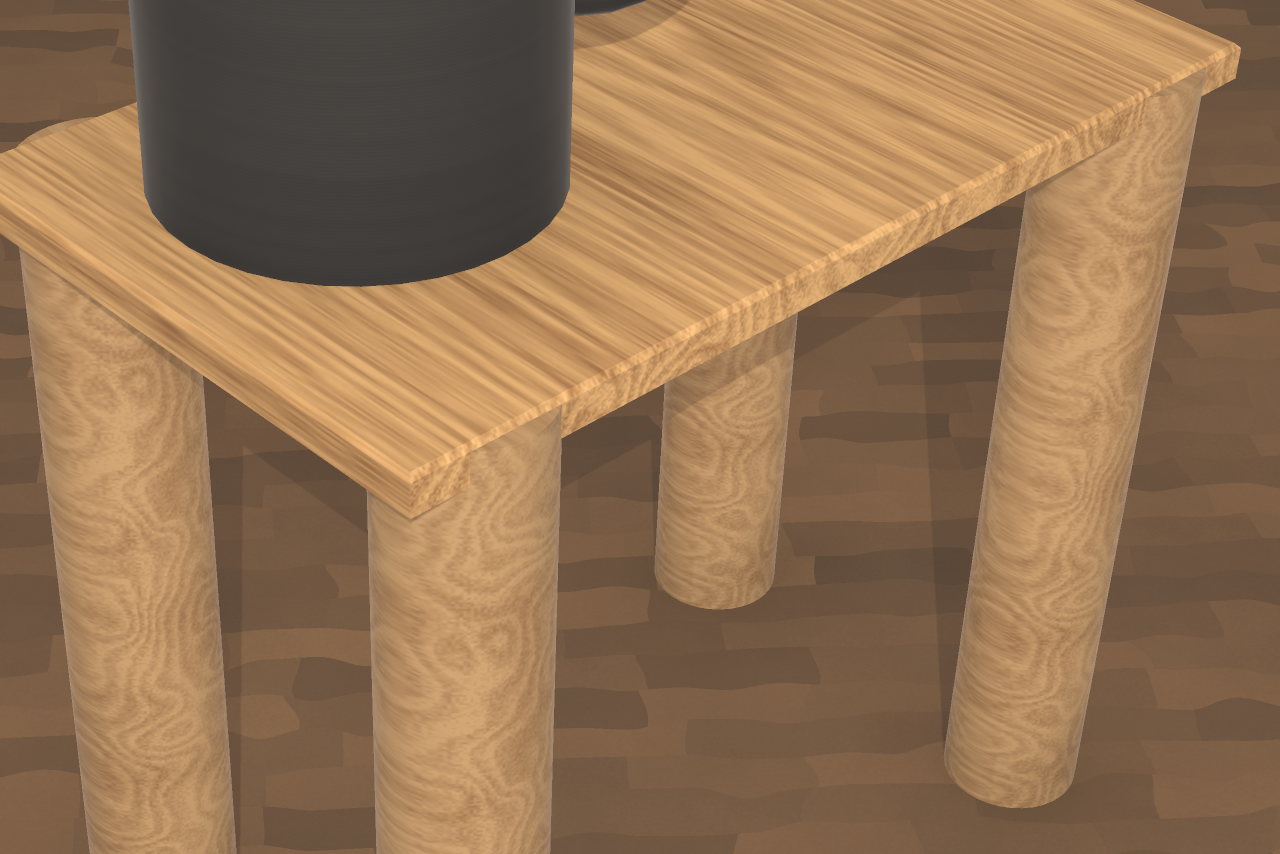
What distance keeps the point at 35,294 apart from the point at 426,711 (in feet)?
0.32

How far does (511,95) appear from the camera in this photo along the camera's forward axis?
0.38 m

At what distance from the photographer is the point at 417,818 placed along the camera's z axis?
394mm

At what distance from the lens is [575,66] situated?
0.44 metres

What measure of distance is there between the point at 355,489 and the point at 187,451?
185 millimetres

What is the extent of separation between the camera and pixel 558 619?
585 millimetres

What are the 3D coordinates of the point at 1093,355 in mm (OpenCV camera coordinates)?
(83, -13, 474)

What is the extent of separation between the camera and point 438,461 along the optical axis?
34.9cm

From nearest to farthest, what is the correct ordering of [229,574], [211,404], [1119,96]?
[1119,96] → [229,574] → [211,404]

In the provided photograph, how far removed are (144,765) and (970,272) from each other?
0.32 metres

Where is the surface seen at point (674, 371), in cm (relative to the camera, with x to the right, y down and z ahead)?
(0.5, -0.8, 37.8)

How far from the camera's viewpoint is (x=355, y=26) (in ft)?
1.17

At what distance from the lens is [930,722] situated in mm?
561

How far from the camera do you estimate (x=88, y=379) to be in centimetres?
42.0

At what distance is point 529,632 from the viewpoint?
376mm

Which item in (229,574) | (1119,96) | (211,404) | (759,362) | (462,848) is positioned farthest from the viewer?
(211,404)

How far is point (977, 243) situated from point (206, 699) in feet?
1.07

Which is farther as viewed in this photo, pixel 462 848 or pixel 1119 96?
pixel 1119 96

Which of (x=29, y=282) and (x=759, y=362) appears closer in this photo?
(x=29, y=282)

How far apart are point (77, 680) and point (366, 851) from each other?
0.08 m

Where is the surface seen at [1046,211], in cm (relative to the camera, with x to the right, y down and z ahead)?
(7.3, -3.9, 46.4)

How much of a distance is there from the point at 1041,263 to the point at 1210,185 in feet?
1.00

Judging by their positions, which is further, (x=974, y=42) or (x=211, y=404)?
(x=211, y=404)
